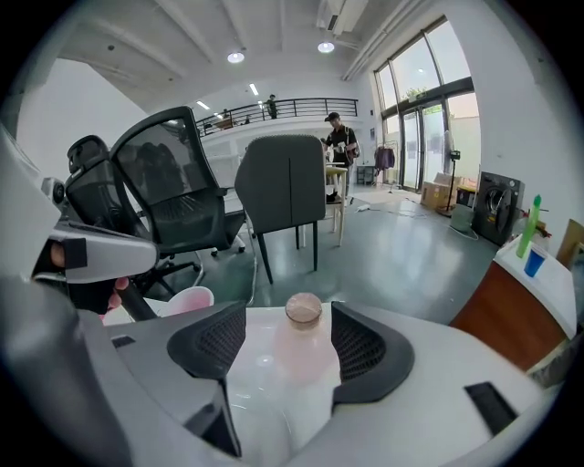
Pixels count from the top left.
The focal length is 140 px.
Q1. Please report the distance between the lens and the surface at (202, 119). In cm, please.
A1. 340.5 centimetres

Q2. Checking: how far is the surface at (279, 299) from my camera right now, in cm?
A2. 76.4 centimetres

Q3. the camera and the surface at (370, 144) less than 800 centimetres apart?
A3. Yes

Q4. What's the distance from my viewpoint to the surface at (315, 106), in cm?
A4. 347.8 centimetres

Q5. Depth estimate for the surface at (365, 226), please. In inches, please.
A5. 57.5 inches

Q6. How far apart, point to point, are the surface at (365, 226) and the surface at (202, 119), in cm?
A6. 578.2 centimetres

